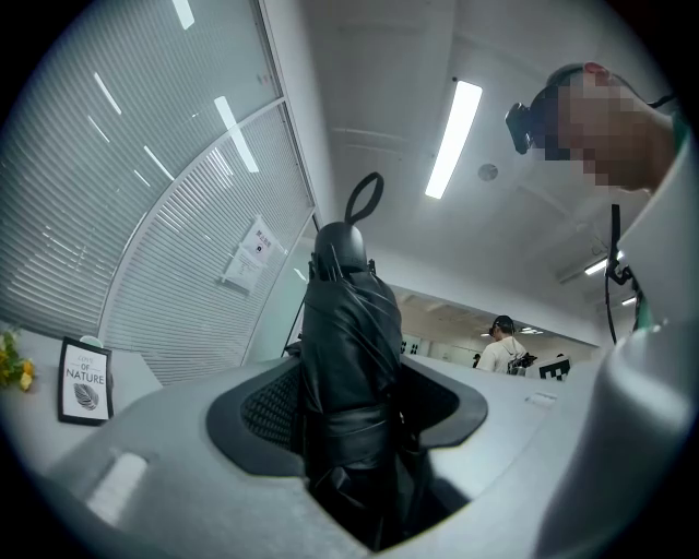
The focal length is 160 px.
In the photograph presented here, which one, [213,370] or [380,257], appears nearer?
[213,370]

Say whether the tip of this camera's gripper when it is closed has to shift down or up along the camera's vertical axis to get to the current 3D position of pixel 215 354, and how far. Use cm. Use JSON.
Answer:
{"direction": "down", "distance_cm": 49.2}

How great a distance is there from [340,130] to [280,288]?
1819 mm

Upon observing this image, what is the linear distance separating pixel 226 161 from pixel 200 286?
68.6 centimetres

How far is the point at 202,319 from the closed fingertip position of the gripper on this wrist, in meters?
1.112

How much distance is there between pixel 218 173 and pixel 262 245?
1.952 feet

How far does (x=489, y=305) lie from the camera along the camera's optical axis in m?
2.271

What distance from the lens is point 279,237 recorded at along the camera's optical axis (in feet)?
4.320

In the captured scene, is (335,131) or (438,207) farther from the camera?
(438,207)

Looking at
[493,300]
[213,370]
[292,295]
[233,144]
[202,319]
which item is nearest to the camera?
[233,144]

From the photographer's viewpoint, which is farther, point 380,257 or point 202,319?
point 380,257

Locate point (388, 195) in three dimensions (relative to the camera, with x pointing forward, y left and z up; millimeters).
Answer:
(2751, -721, 1454)

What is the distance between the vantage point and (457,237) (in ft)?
9.224

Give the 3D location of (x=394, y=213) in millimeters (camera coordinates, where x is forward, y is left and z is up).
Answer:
(3076, -921, 1250)

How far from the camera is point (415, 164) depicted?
2037 millimetres

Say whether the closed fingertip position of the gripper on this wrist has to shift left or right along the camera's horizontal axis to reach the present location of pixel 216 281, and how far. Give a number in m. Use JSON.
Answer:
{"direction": "left", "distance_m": 0.793}

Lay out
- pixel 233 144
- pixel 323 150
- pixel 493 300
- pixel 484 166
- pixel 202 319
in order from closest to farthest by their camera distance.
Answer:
pixel 233 144 → pixel 202 319 → pixel 484 166 → pixel 323 150 → pixel 493 300

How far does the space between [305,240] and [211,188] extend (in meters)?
1.298

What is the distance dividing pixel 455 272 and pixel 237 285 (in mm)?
3039

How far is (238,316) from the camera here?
1082 mm

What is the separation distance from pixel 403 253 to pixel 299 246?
1770mm

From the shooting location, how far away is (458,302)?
233.6cm

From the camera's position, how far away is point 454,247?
273.6 centimetres

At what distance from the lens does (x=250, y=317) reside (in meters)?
1.221

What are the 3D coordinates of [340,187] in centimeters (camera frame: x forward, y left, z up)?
(224.4, 11.8, 131.4)

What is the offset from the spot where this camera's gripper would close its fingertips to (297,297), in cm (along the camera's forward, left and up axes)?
(207.2, 70.0, -23.6)

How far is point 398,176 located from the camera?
232.6 cm
